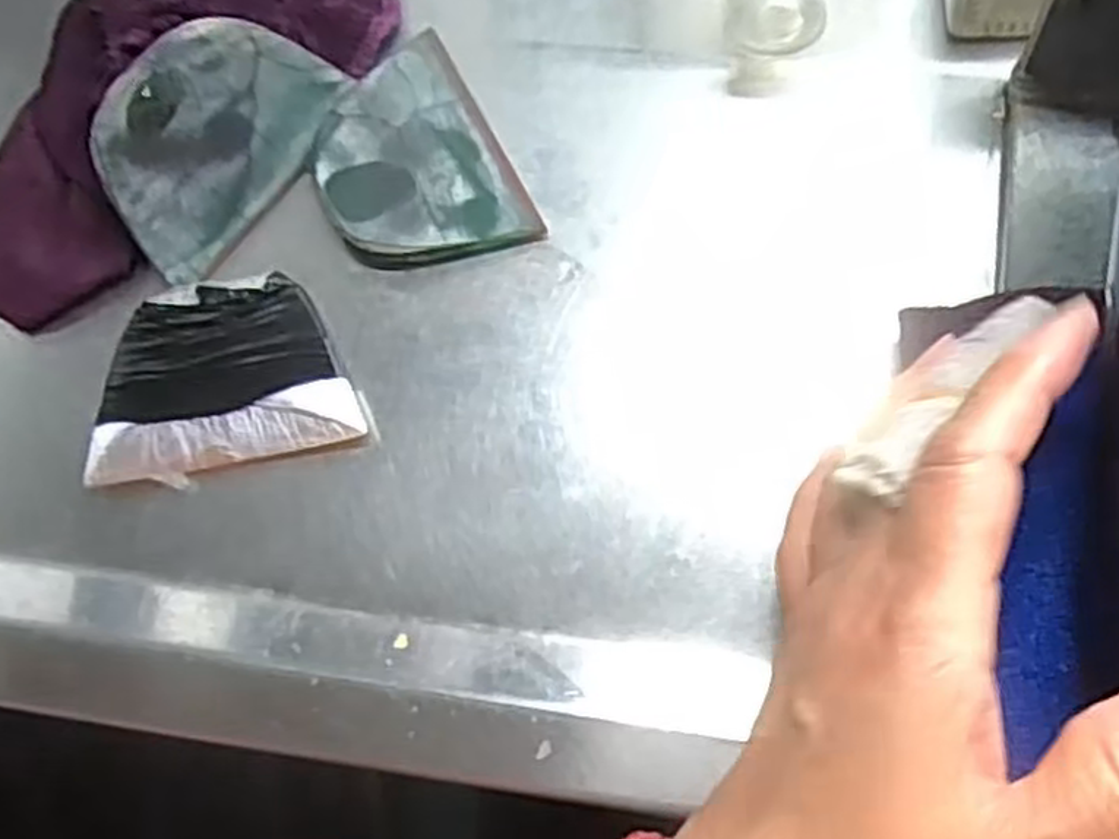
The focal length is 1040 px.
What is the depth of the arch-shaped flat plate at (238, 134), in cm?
33.3
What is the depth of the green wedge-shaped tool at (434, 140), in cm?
33.7
